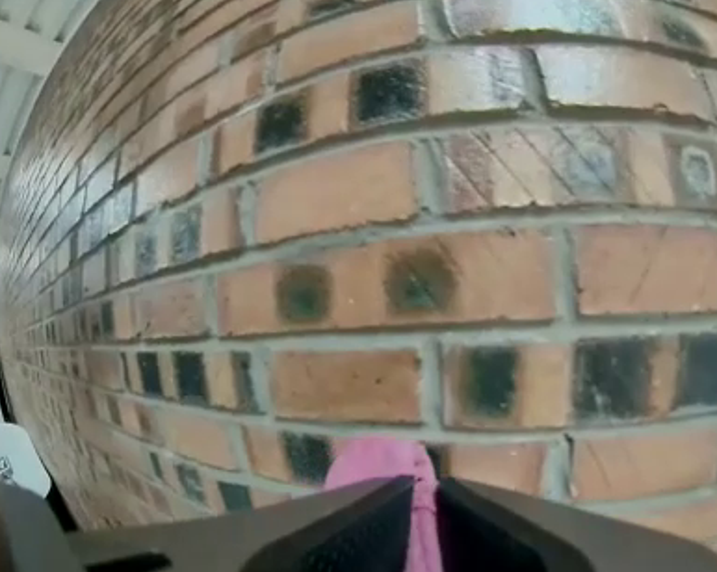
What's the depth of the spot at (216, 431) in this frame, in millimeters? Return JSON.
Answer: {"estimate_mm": 222}
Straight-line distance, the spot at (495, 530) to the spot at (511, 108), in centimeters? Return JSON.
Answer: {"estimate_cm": 19.6}
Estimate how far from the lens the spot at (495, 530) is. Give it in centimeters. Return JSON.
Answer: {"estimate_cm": 5.4}
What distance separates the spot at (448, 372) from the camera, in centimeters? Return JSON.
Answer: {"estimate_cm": 14.3}
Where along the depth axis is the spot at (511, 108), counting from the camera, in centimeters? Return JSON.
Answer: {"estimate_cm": 13.4}
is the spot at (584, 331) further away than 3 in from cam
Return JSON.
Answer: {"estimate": true}
